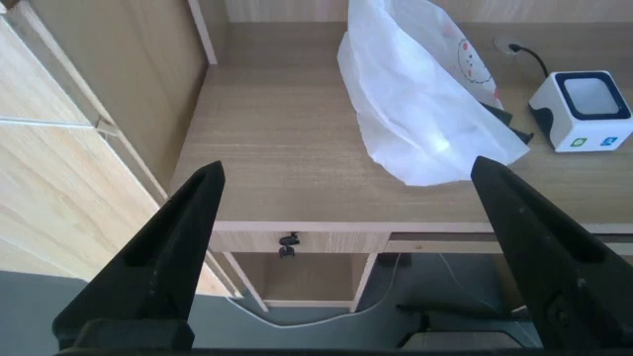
### Depth estimate for the bag at pixel (415, 89), please. Give it in cm. Just the number.
41.7

### Depth estimate for point (83, 136), please. Give it in cm. Just the number.
38.9

### Depth estimate for point (65, 120), please. Give it in cm. Just the number.
36.5

### Depth estimate for point (82, 18), please. Give it in cm. Just the number.
33.0

### Depth estimate for point (463, 109), please. Give it in cm. Just the number.
41.7

### Depth estimate for point (17, 324), please. Give it in cm. Just the number.
106.8

### What is the depth value of point (363, 73)? Give it in cm. Just the number.
44.7

### Range to point (230, 239)? Give it in cm. Just the number.
49.6

